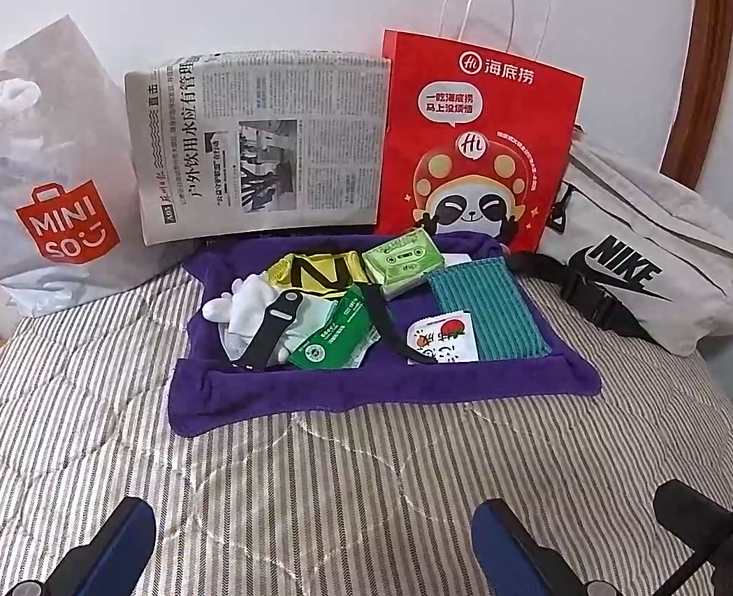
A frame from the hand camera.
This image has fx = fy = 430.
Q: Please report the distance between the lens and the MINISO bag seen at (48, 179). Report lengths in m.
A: 0.293 m
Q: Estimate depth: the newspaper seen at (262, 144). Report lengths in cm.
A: 43.0 cm
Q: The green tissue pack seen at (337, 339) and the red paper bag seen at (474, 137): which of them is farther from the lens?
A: The red paper bag
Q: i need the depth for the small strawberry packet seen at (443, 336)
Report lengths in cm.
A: 38.8 cm
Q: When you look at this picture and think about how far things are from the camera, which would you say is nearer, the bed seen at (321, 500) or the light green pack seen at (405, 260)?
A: The bed
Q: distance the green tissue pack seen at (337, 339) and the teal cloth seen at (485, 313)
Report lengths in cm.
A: 14.5 cm
